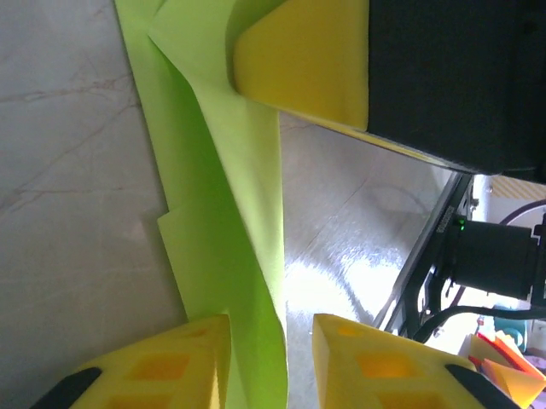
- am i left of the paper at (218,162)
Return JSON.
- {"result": false}
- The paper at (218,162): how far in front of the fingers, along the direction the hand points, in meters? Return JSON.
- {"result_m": 0.018}
